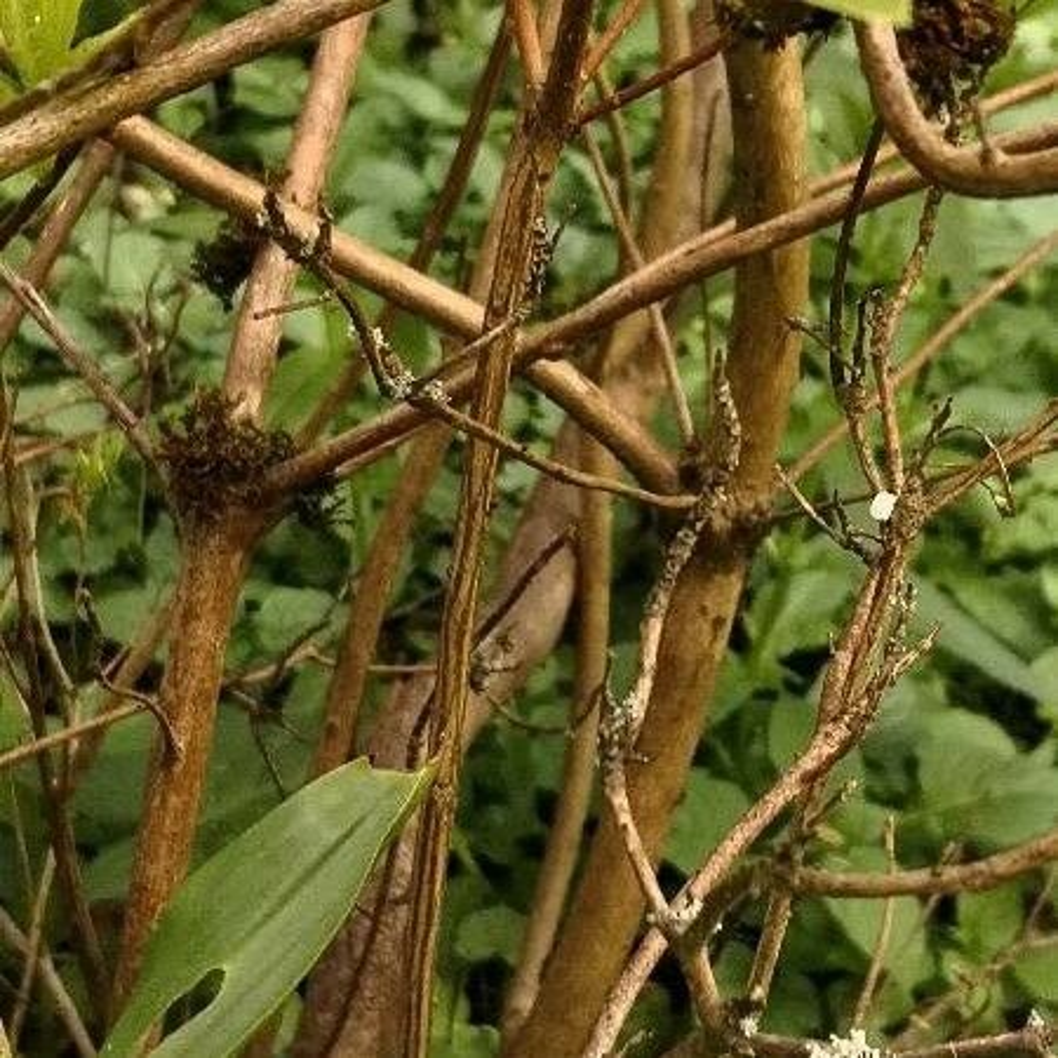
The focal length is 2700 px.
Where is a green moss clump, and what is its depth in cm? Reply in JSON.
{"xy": [217, 457], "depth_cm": 99.2}
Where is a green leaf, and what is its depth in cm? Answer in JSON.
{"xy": [490, 934], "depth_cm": 146.5}
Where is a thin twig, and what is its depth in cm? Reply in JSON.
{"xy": [652, 81], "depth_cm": 86.8}
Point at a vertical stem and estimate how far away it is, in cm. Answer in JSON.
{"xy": [222, 532], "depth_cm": 100.1}
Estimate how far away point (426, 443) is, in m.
1.175
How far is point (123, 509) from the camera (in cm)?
168.1
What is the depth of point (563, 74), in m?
0.844
